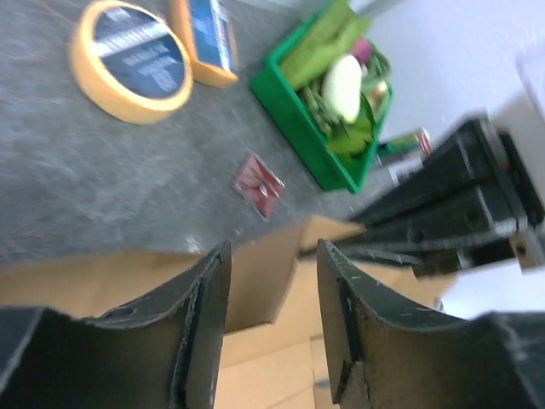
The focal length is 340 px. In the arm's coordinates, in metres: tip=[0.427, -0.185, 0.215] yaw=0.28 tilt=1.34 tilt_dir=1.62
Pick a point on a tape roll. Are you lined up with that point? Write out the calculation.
Tape roll: pixel (129, 63)
Going straight down, the gripper lands at: (106, 292)
Offset right in the picture ≈ -0.032 m, after correcting for the viewing angle (in raw pixels, the point is right of the landing spot)
Offset up in the picture ≈ 0.196 m
Picture right, in the arm's axes = (cos(yaw), sin(yaw)) = (cos(0.28), sin(0.28)) = (0.961, 0.276)
Picture up, in the arm's axes = (-sin(yaw), cos(yaw)) = (-0.276, 0.961)
Move = offset right * picture right + offset up * picture up = -0.032 * (0.961, 0.276) + 0.196 * (-0.276, 0.961) = (-0.085, 0.180) m
Target = tip + move = (0.427, -0.185) + (-0.085, 0.180) = (0.342, -0.005) m
Distance to move = sqrt((-0.085)^2 + 0.180^2) = 0.199 m
Lined up (within 0.02 m)? 0.199 >= 0.02, so no
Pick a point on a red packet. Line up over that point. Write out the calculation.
Red packet: pixel (256, 182)
Going straight down, the gripper lands at: (106, 292)
Offset right in the picture ≈ 0.165 m
Offset up in the picture ≈ 0.159 m
Picture right, in the arm's axes = (cos(yaw), sin(yaw)) = (cos(0.28), sin(0.28)) = (0.961, 0.276)
Picture up, in the arm's axes = (-sin(yaw), cos(yaw)) = (-0.276, 0.961)
Move = offset right * picture right + offset up * picture up = 0.165 * (0.961, 0.276) + 0.159 * (-0.276, 0.961) = (0.115, 0.198) m
Target = tip + move = (0.427, -0.185) + (0.115, 0.198) = (0.542, 0.013) m
Distance to move = sqrt(0.115^2 + 0.198^2) = 0.229 m
Already lined up (within 0.02 m)? 0.229 >= 0.02, so no
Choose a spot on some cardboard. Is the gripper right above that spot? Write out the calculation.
Cardboard: pixel (273, 366)
Going straight down, the gripper lands at: (106, 292)
Offset right in the picture ≈ 0.225 m
Offset up in the picture ≈ -0.070 m
Picture right, in the arm's axes = (cos(yaw), sin(yaw)) = (cos(0.28), sin(0.28)) = (0.961, 0.276)
Picture up, in the arm's axes = (-sin(yaw), cos(yaw)) = (-0.276, 0.961)
Move = offset right * picture right + offset up * picture up = 0.225 * (0.961, 0.276) + (-0.070) * (-0.276, 0.961) = (0.236, -0.005) m
Target = tip + move = (0.427, -0.185) + (0.236, -0.005) = (0.663, -0.190) m
Distance to move = sqrt(0.236^2 + (-0.005)^2) = 0.236 m
Lined up (within 0.02 m)? 0.236 >= 0.02, so no
